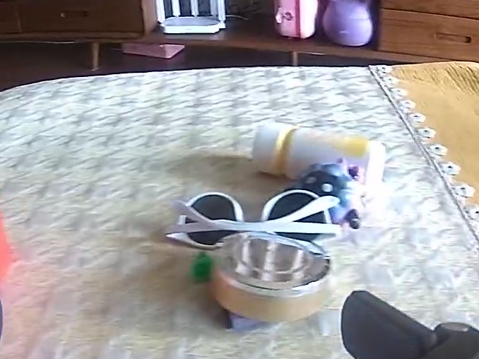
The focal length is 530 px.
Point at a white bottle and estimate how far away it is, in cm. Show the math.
Position in the image: (285, 150)
Edge pixels: (253, 146), (384, 165)
Apparent size = √((384 − 253)² + (165 − 146)²) = 132 px
Actual size ≈ 11.0 cm
Distance = focal length × actual size ÷ apparent size = 530 × 11.0 ÷ 132 = 44.2 cm
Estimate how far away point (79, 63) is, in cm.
213.2
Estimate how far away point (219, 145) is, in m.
0.506
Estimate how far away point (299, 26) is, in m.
1.677
